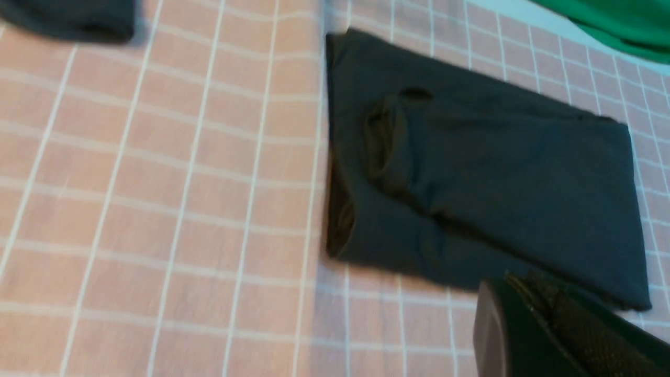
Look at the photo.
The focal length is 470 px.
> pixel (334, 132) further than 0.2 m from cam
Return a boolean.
true
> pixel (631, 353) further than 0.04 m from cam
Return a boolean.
true
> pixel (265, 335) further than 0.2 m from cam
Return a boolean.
true
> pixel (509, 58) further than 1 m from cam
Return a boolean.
false
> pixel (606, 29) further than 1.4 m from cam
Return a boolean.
false
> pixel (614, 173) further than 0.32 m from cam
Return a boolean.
true
